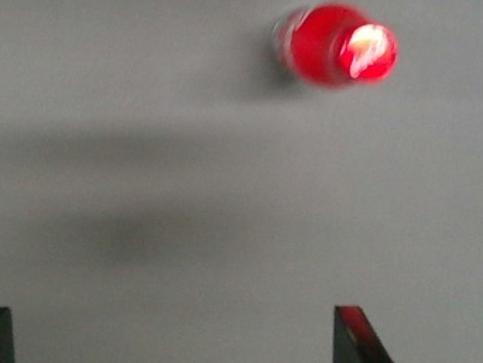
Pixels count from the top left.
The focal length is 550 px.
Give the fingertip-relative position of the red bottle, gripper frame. Right 7.3 cm, up 8.0 cm and forward 13.2 cm.
